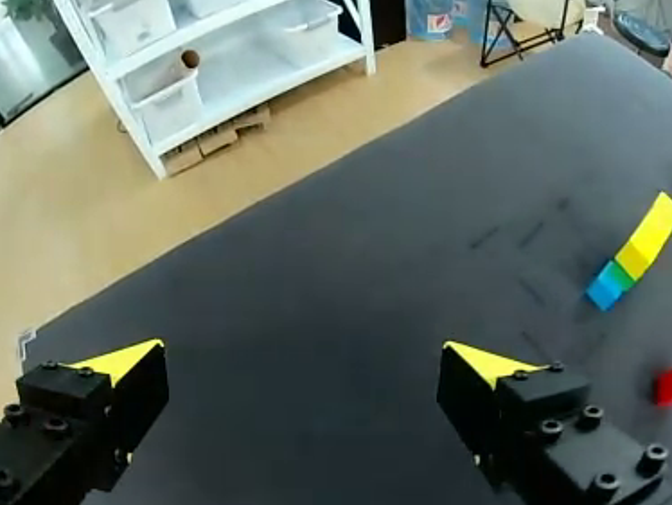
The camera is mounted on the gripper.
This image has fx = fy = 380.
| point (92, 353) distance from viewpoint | 13 in. |
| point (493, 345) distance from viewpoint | 12 in. |
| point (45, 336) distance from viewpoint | 14 in. |
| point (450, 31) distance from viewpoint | 72 in. |
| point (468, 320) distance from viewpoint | 13 in. |
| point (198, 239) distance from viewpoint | 16 in. |
